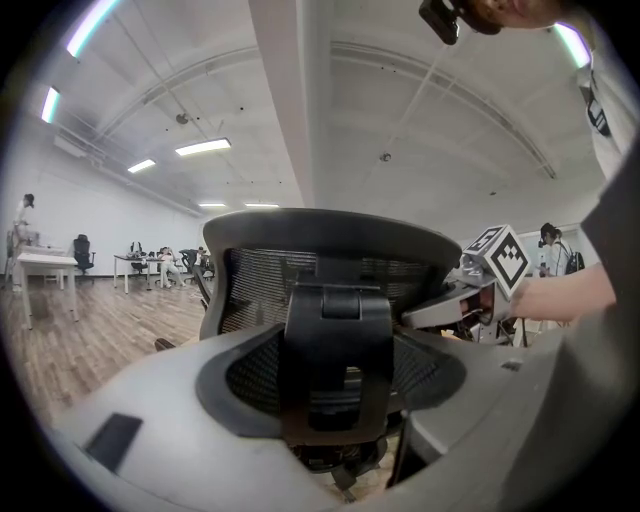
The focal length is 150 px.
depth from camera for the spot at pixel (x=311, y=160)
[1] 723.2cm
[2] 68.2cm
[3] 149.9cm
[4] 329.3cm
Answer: [3]
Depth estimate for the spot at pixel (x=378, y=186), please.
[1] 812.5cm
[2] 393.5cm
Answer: [2]
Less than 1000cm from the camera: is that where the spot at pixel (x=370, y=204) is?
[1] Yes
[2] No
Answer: [1]
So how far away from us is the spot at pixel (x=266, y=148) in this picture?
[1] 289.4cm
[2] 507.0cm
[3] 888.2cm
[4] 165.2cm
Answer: [1]
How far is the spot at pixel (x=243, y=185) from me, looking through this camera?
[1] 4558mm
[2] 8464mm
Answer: [1]
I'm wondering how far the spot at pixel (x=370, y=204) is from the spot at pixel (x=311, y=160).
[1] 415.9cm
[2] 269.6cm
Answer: [1]
